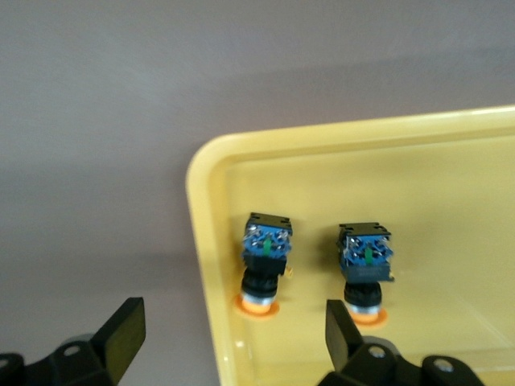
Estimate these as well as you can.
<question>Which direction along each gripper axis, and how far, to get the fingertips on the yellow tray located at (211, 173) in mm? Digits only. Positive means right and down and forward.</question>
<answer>-23, -68, 64</answer>
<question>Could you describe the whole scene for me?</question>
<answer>A yellow tray with rounded corners rests on a plain grey surface and extends out of view on the right. Inside it are two similar parts, each with a blue and black body and an orange end. The two black fingers of a gripper reach in from the bottom edge, one beside the tray and one over it.</answer>
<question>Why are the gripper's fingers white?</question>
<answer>They aren't white; the gripper's fingers are black.</answer>
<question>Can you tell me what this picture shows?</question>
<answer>Two push-button-like parts with blue and black bodies and orange ends sit in a yellow tray on a grey surface, with black gripper fingers at the bottom of the view.</answer>
